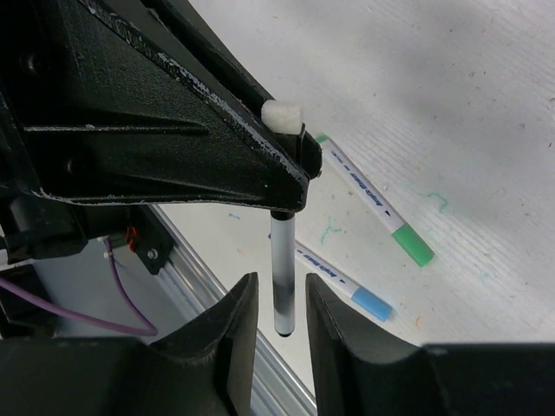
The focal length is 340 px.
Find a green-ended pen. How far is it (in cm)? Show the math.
Pixel: (405, 236)
Endpoints: (317, 137), (429, 262)
Span in pixels = √((429 − 317)² + (262 − 137)²) = 168 px
Actual span ≈ 12.2 cm
Distance = focal length × actual span / span in pixels = 340 × 12.2 / 168 = 24.7 cm
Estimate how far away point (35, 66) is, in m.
0.09
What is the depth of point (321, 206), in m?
0.28
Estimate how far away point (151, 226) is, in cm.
42.8
